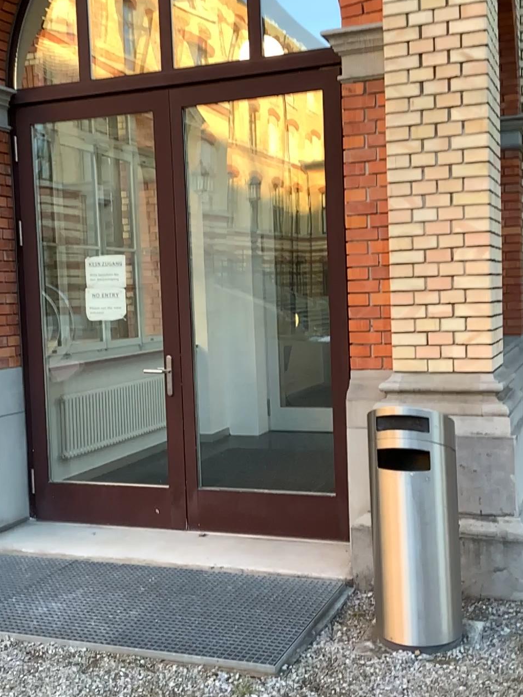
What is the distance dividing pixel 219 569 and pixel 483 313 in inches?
78.2

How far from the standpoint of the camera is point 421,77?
439 cm

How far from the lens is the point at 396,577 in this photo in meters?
3.73

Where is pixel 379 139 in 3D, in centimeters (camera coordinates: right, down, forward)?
(62, -110, 456)

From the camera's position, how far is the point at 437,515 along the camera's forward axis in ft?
12.2

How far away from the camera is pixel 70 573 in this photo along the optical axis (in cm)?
484

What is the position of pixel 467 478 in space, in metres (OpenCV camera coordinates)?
(1.01, 0.64, 4.32)

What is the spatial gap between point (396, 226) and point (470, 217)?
39cm

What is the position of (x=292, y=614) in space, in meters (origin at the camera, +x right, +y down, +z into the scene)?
(0.15, 1.23, 4.07)

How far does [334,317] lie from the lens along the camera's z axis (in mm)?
4845

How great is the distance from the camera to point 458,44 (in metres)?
4.36

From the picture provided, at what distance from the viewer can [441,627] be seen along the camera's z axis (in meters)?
3.77

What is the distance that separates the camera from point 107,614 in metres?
4.19

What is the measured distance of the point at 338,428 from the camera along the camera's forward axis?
4.85 metres
